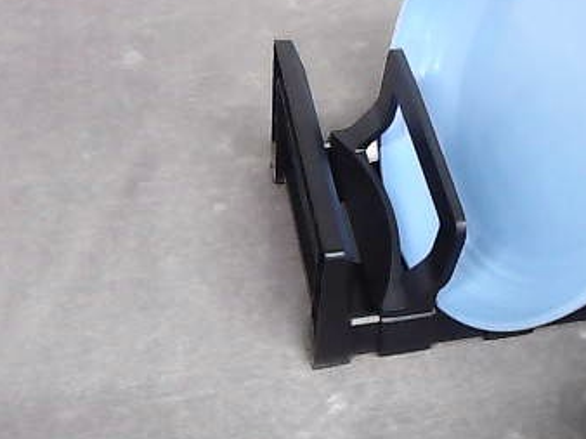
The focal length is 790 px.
(1) Is pixel x=169, y=179 further away from the camera than pixel x=390, y=7?
Solution: no
(2) Compared with pixel x=94, y=129, is pixel x=451, y=160 closer to the camera?
Solution: yes
(3) Does pixel x=4, y=25 lie beyond 110 centimeters of the camera?
Solution: no
